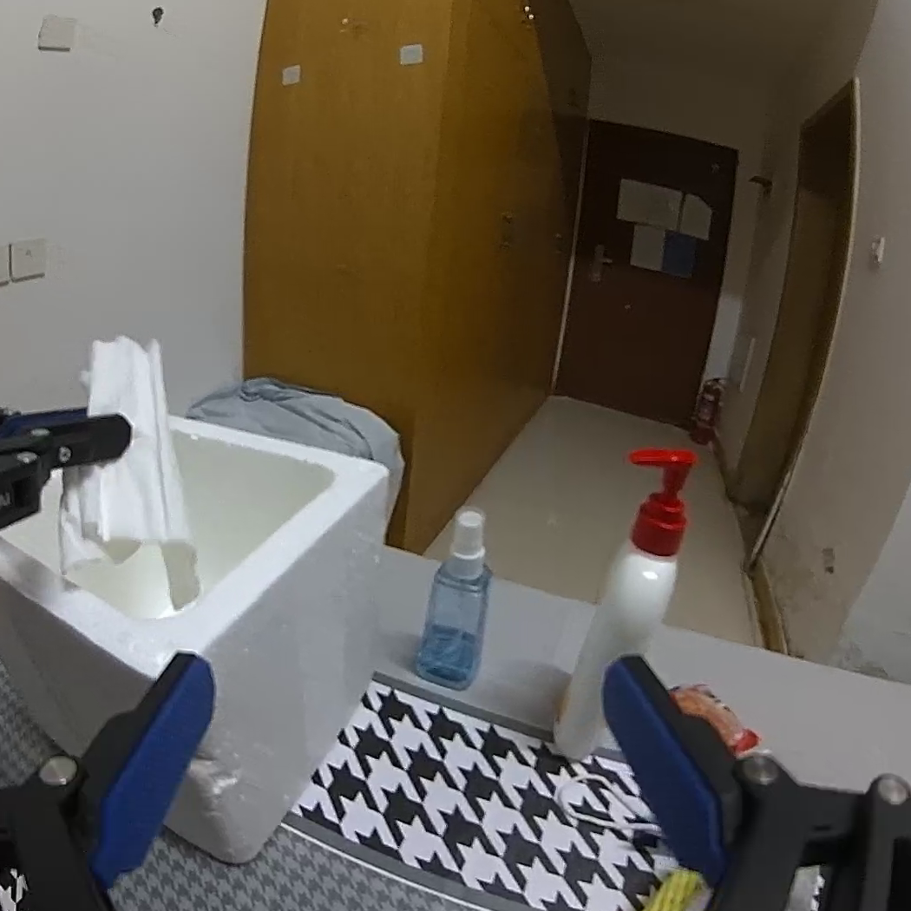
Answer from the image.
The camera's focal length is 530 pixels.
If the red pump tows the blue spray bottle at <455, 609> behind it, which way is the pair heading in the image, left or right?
right

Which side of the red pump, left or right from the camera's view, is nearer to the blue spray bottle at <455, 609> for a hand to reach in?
left

